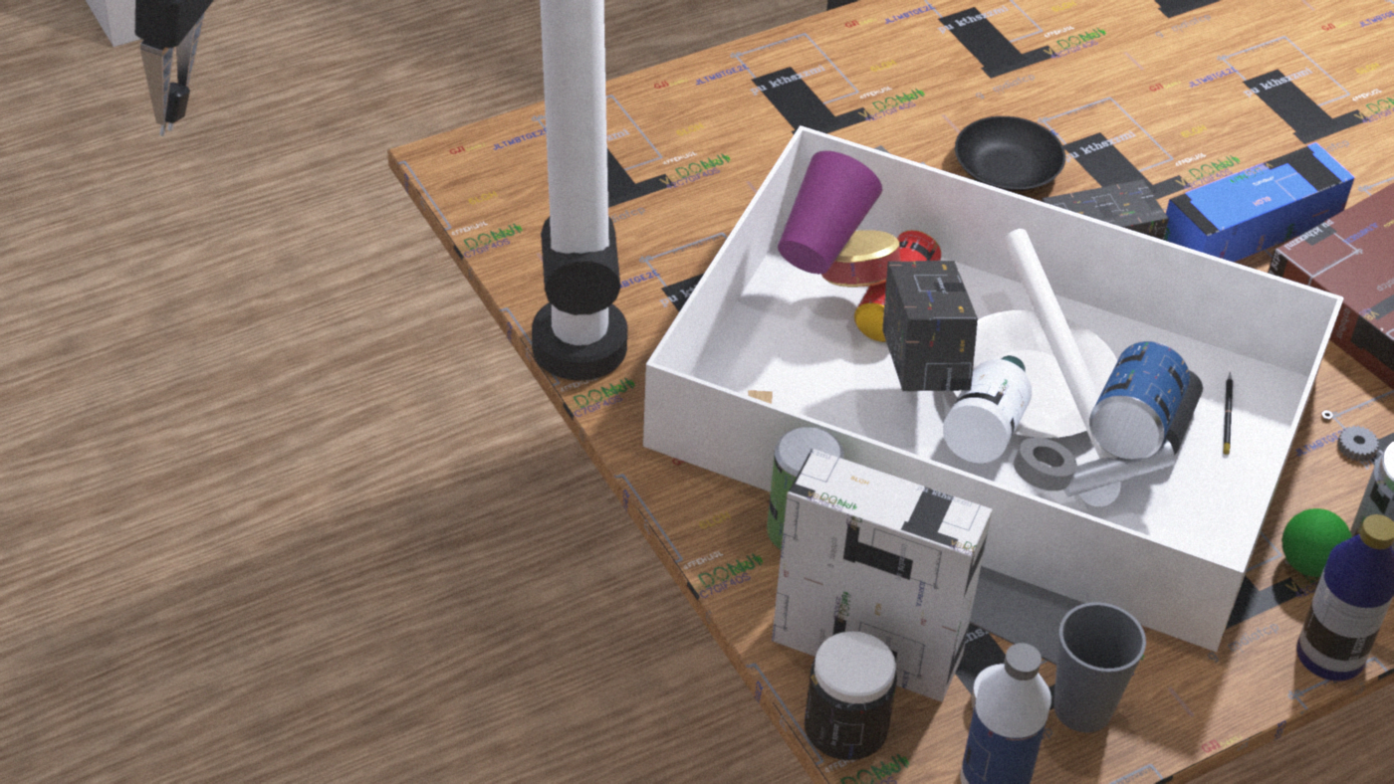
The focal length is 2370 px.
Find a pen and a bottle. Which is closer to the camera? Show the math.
Pen: at (1228, 415), depth ~ 244.7 cm
Bottle: at (1008, 721), depth ~ 202.5 cm
Compare the depths: 202.5 < 244.7
Closer: bottle
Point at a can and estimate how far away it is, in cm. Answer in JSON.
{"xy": [863, 260], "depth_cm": 245.2}
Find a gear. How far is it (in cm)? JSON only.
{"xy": [1360, 438], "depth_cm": 243.5}
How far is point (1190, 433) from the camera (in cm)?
243.7
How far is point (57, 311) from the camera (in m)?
3.60
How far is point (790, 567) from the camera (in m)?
2.15
